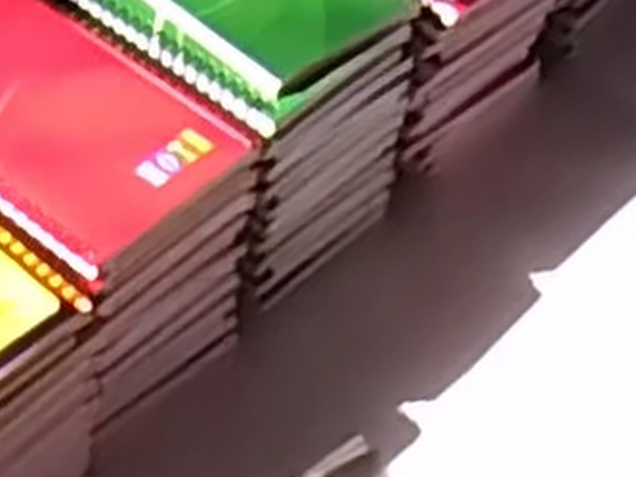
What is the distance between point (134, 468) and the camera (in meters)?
0.56

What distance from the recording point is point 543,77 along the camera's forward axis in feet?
2.36

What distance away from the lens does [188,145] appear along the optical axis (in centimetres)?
52.0

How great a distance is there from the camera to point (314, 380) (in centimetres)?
59.8

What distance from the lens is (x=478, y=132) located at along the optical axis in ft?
2.21

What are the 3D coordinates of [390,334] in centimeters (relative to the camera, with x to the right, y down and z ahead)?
(2.9, 4.0, 61.7)

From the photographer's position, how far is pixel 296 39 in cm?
55.7

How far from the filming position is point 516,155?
68.2 centimetres

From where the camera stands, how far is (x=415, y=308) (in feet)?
2.06

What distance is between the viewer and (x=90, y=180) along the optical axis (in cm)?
50.7

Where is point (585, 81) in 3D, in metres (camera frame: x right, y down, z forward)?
(0.124, -0.074, 0.724)
